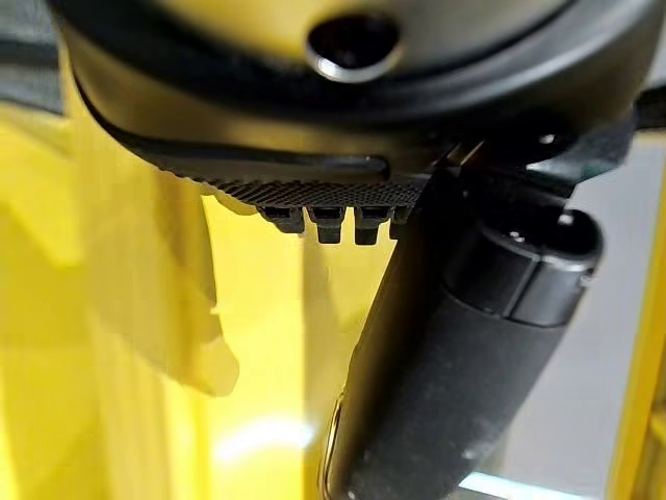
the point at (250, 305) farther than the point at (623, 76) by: 13.7 cm
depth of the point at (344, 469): 8.3 cm
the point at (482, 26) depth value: 4.1 cm
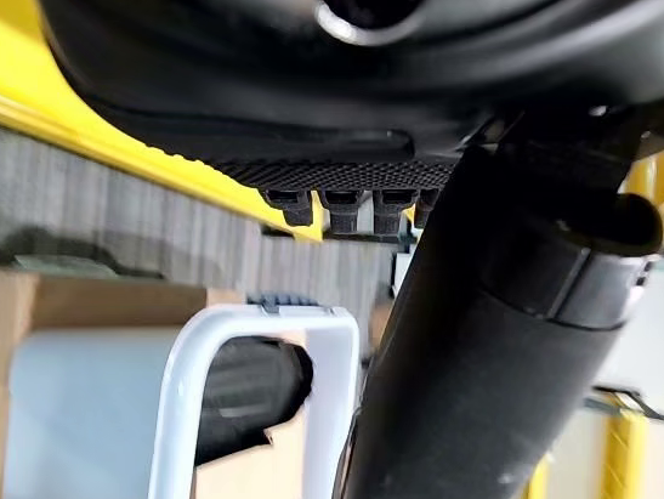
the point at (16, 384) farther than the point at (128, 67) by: 38.7 cm
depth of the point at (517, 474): 6.6 cm
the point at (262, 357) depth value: 48.6 cm
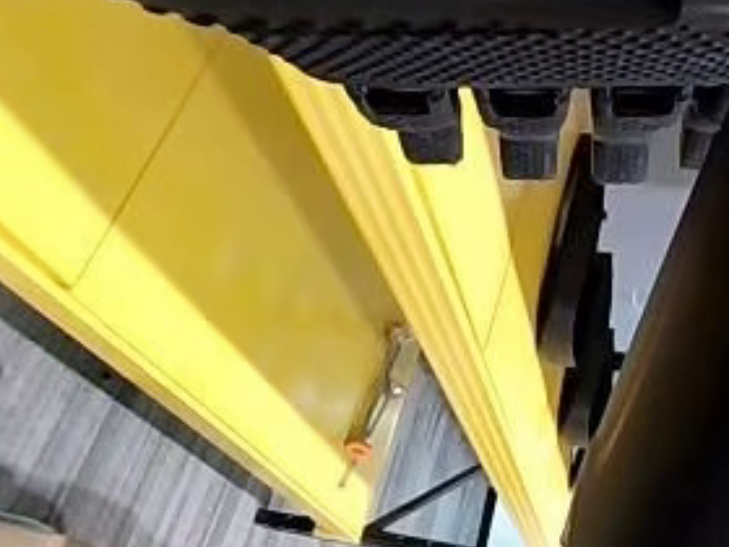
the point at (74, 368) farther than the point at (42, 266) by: 33.6 cm
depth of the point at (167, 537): 138.1 cm
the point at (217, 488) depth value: 148.7 cm
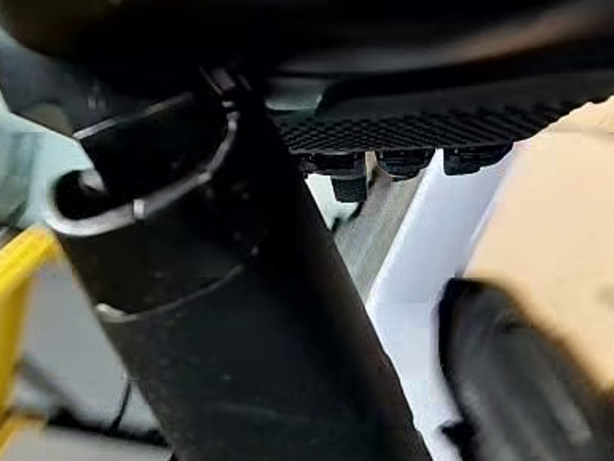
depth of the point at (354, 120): 6.9 cm
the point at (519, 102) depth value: 6.4 cm
